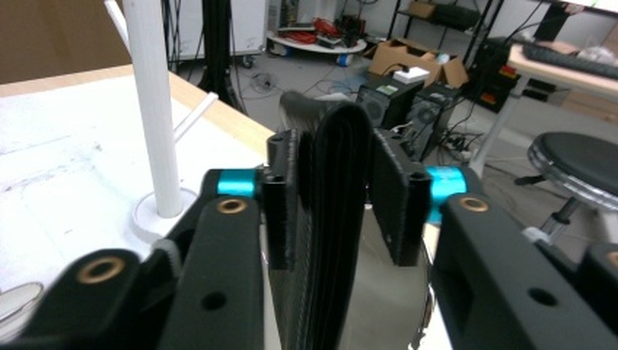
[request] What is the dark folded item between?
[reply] It is between the two black fingers of the gripper.
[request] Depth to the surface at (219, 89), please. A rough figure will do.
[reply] around 132 cm
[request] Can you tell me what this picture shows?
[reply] A black gripper holds a dark, folded, wallet-like item beside a white tabletop, with a cluttered workshop in the background.
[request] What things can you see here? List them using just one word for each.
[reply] Gripper, wallet, table, pole, stool, box, cables, desk, keyboard
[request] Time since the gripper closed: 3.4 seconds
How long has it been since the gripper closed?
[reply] It has been 3.4 seconds since the gripper closed.
